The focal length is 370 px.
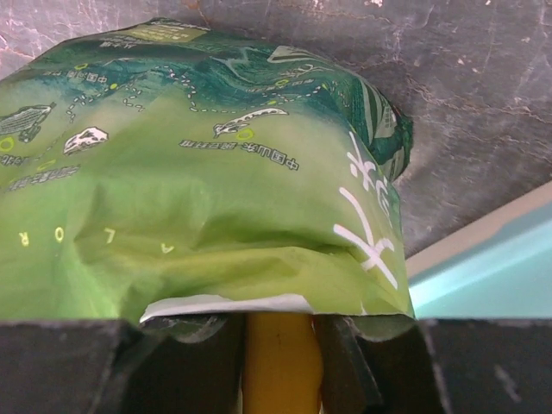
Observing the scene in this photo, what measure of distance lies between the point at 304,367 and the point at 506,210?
0.190 m

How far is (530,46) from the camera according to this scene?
0.207 meters

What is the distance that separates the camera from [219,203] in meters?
0.092

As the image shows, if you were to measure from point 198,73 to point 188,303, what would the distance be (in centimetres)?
9.3

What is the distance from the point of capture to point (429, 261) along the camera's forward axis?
0.684ft

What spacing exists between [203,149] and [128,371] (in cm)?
7.6

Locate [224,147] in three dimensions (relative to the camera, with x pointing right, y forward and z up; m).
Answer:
(-0.014, 0.106, 0.017)

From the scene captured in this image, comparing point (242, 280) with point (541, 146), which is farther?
point (541, 146)

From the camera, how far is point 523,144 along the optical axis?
0.230 meters

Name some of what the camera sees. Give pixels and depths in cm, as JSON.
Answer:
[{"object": "orange-yellow scoop handle", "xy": [281, 358], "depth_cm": 9.2}]

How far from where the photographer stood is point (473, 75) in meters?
0.225

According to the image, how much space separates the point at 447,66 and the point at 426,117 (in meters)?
0.034

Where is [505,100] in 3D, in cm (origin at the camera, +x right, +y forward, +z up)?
(14.2, 22.4, 6.6)

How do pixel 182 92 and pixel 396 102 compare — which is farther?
pixel 396 102

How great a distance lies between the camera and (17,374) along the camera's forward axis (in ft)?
0.105

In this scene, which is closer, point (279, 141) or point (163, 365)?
point (163, 365)

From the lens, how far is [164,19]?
0.941 ft

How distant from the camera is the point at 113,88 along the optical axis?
0.443 feet
